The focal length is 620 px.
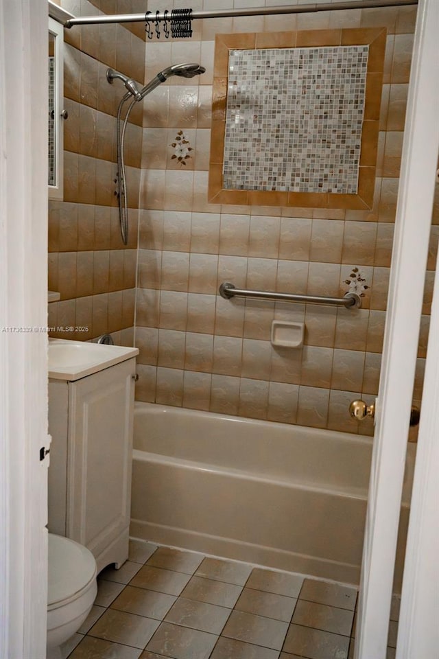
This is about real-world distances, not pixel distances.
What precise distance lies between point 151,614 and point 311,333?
146 cm

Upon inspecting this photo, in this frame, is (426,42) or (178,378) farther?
(178,378)

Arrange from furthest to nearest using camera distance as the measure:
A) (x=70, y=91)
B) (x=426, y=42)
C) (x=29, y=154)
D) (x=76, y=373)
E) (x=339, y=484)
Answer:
(x=339, y=484)
(x=70, y=91)
(x=76, y=373)
(x=29, y=154)
(x=426, y=42)

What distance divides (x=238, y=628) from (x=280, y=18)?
8.37 feet

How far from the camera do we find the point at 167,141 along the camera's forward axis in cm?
310

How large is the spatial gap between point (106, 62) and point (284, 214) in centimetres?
104

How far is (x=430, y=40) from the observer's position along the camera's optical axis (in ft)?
2.90

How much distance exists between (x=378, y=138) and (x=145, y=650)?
7.38 ft

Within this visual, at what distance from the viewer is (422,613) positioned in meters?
0.94

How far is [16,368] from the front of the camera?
1.11 meters

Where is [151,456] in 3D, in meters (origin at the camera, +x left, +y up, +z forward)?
(0.30, -0.55, 2.70)

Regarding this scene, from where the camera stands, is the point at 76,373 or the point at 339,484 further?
the point at 339,484

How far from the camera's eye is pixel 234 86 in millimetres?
2941

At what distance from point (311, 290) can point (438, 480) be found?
2101 millimetres

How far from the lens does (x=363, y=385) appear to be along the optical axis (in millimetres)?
2957

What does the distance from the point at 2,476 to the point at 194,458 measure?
79.4 inches

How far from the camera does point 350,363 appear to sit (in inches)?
117

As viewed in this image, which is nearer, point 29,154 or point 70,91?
point 29,154

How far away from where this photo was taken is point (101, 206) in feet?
9.15

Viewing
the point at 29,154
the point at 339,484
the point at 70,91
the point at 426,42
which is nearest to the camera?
the point at 426,42

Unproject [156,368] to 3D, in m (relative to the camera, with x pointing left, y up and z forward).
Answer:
(0.34, -0.20, 3.29)

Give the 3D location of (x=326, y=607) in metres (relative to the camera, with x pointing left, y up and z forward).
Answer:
(-0.39, -1.01, 2.27)

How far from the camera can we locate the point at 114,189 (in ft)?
9.50
